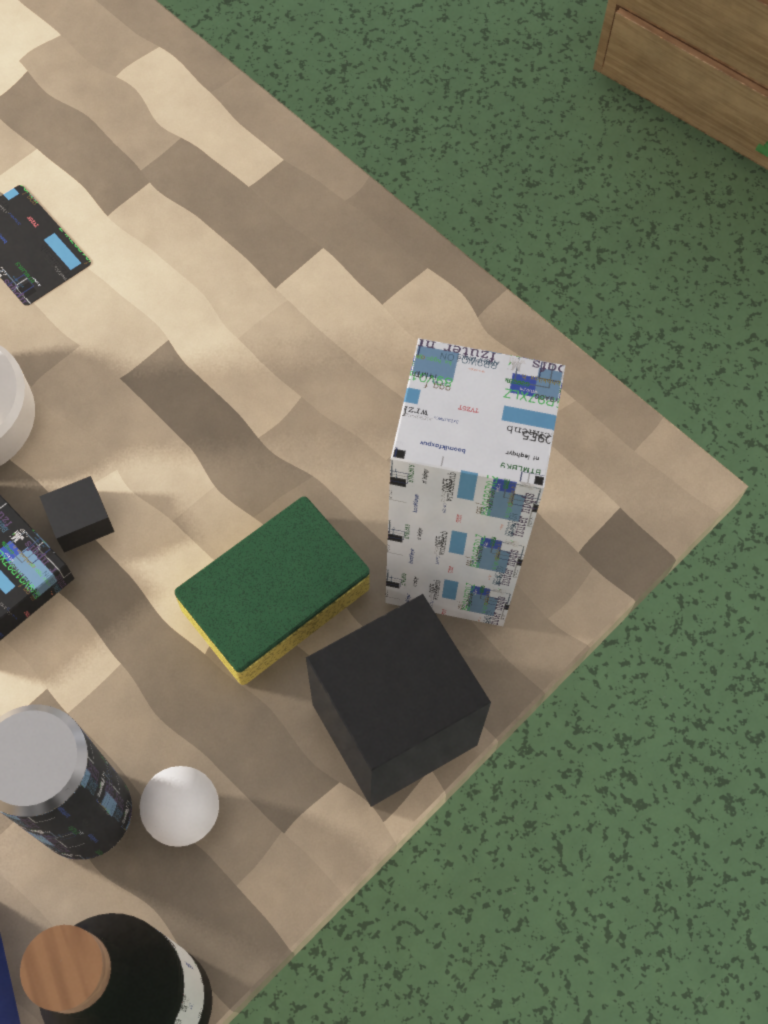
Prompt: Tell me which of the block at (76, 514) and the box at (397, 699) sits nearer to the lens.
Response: box

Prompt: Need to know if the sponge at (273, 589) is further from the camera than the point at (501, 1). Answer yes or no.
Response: No

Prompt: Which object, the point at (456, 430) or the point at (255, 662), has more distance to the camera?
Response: point at (255, 662)

